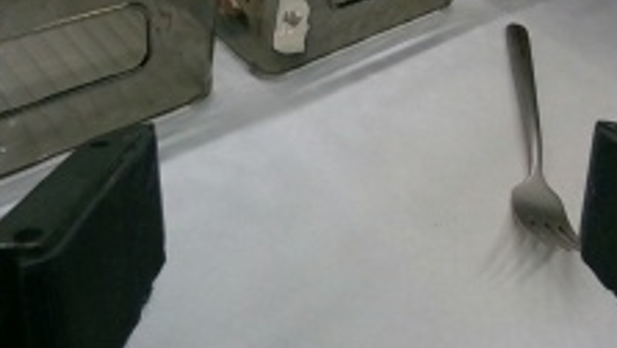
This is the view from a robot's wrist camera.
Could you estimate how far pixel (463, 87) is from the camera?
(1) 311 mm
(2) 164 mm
(1) 311 mm
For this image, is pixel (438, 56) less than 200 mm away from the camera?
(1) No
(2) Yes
(1) No
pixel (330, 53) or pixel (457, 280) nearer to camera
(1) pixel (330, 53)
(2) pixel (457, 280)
(2) pixel (457, 280)
